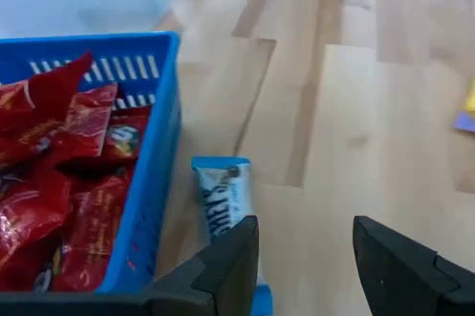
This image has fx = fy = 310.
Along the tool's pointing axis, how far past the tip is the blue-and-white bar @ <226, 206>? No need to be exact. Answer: 4 cm
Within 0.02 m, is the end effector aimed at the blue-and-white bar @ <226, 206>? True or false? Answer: false
